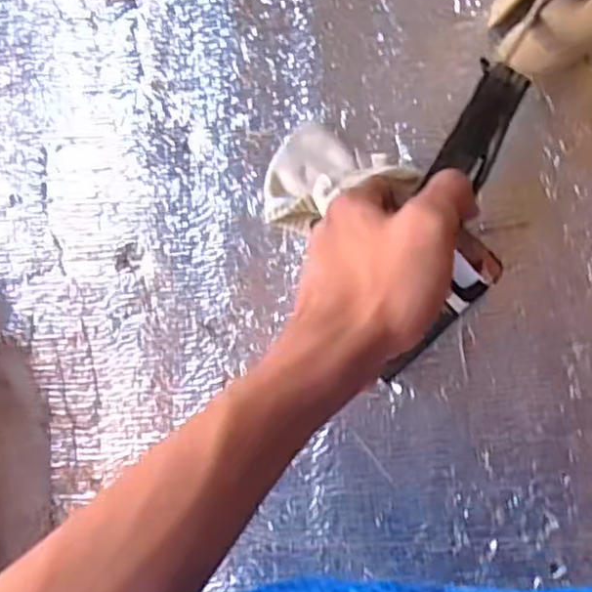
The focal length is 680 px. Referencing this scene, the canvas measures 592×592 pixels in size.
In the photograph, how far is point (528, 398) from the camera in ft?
1.416

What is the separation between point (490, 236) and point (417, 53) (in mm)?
133

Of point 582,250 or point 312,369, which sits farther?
point 582,250

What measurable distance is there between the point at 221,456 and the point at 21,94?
1.036 feet

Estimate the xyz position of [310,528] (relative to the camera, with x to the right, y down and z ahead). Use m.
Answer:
(0.009, 0.141, 0.424)

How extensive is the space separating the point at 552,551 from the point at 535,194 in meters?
0.223

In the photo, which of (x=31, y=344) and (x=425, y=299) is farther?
(x=31, y=344)

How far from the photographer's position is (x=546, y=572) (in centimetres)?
42.4

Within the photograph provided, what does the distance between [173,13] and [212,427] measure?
0.311m

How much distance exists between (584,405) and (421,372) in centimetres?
10.4

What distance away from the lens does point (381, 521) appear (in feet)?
1.395

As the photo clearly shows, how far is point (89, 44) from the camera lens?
0.453 meters

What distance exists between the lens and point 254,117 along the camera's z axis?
447 millimetres

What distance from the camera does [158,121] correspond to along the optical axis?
1.466 feet

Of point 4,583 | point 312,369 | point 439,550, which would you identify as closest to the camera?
point 4,583

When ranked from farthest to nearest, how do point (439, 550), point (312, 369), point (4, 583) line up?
point (439, 550), point (312, 369), point (4, 583)

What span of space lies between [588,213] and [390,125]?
140mm

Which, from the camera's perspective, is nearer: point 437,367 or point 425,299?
point 425,299

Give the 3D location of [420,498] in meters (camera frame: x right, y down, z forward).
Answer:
(0.076, 0.124, 0.425)

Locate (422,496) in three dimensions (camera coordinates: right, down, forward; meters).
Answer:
(0.078, 0.123, 0.425)

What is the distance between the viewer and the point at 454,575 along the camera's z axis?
16.63 inches

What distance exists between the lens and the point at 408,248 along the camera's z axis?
293 mm

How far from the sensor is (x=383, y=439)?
428 millimetres
